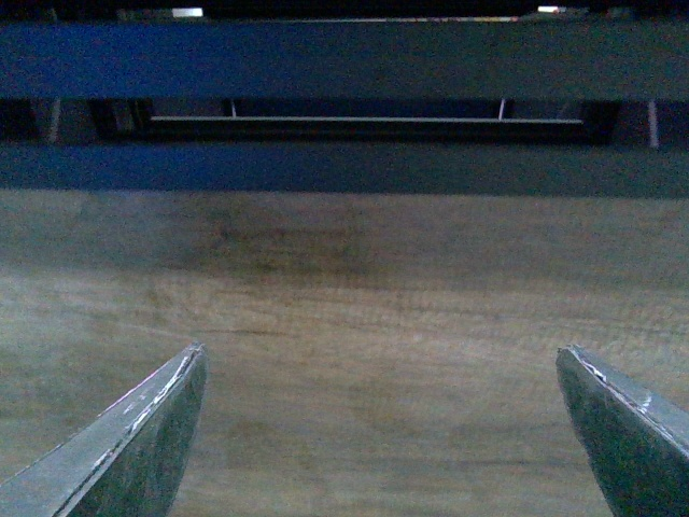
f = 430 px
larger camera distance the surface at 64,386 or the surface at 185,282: the surface at 64,386
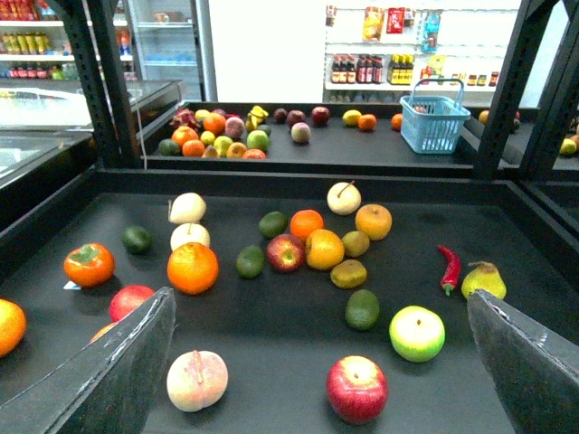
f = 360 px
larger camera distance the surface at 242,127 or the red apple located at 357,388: the surface at 242,127
